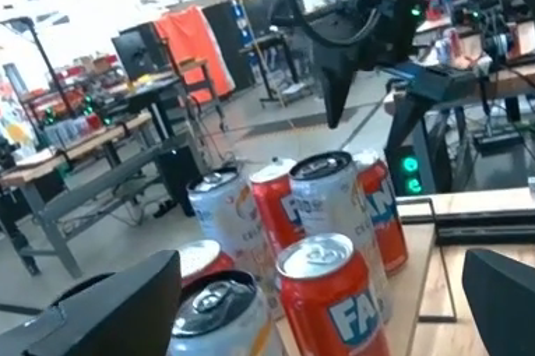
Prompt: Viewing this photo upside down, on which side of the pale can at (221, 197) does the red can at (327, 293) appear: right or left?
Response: Left.

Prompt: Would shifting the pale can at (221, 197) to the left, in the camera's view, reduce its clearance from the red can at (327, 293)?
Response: No.

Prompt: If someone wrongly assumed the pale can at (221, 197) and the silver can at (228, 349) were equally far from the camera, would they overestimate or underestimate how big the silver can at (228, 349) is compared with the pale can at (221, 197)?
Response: Overestimate.

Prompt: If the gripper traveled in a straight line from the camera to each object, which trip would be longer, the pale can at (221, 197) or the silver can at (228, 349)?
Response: The pale can.

